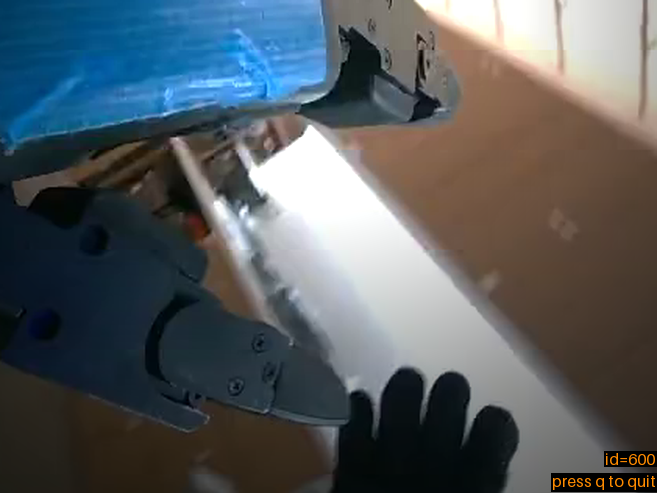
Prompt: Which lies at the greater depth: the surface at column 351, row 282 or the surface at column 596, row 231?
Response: the surface at column 351, row 282

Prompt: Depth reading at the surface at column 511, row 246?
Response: 6.9 feet

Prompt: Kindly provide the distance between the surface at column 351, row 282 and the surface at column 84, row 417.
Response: 3.8 feet

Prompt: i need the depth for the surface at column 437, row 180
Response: 8.0 feet

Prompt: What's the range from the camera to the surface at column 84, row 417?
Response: 7.3 feet

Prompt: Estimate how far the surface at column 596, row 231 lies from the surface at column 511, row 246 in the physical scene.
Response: 0.9 feet

